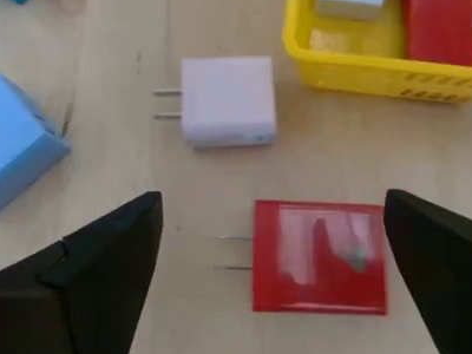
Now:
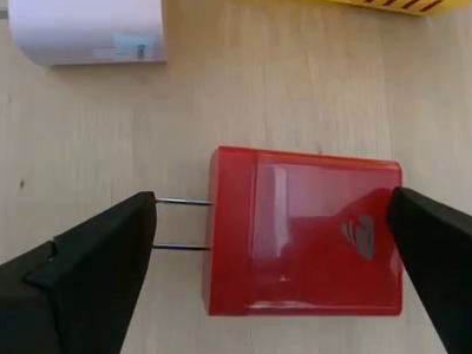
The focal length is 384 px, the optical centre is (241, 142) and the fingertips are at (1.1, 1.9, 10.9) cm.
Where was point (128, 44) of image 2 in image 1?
[252, 136]
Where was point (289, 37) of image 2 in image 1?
[357, 120]
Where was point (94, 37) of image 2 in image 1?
[233, 133]
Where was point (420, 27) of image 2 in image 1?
[457, 111]
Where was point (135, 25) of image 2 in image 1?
[256, 125]
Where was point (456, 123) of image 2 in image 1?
out of view
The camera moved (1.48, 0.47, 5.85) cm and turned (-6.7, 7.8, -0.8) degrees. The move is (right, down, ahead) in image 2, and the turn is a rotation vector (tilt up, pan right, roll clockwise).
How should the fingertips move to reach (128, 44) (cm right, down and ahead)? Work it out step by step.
In image 1: (252, 136)
Lens distortion: small
With the camera's turn undone = (252, 136) rotated by (6.7, -7.8, 0.8) degrees = (200, 90)
Disparity in x = 200 - 128 = 72 px
Pixels from centre = 200 - 241 = -41 px
Depth = (focal length * move right - pixels from centre * move ahead) / disparity = (384 * 1.48 - (-41) * 5.85) / 72 = (568.32 - (-239.85)) / 72 = 808.17 / 72 = 11.2 cm
Right of the camera = (x - centre x) * depth / focal length = (128 - 241) * 11.2 / 384 = -3.3 cm
Down from the camera = (y - centre y) * depth / focal length = (44 - 142) * 11.2 / 384 = -2.9 cm
Offset = (right, down, depth) - fingertips = (-3.3, -2.9, 11.2) - (1.1, 1.9, 10.9) = (-4.4, -4.8, 0.3) cm
Would the fingertips close on that exact spot? no
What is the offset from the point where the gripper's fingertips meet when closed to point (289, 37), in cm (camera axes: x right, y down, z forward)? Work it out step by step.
In image 1: (357, 120)
Lens distortion: small
With the camera's turn undone = (357, 120) rotated by (6.7, -7.8, 0.8) degrees = (304, 77)
Disparity in y = 77 - 37 = 40 px
Pixels from centre = 77 - 142 = -65 px
Depth = (focal length * move down - pixels from centre * move ahead) / disparity = (384 * 0.47 - (-65) * 5.85) / 40 = (180.48 - (-380.25)) / 40 = 560.73 / 40 = 14.0 cm
Right of the camera = (x - centre x) * depth / focal length = (289 - 241) * 14.0 / 384 = 1.8 cm
Down from the camera = (y - centre y) * depth / focal length = (37 - 142) * 14.0 / 384 = -3.8 cm
Offset = (right, down, depth) - fingertips = (1.8, -3.8, 14.0) - (1.1, 1.9, 10.9) = (0.7, -5.7, 3.1) cm
Would the fingertips close on that exact spot? no
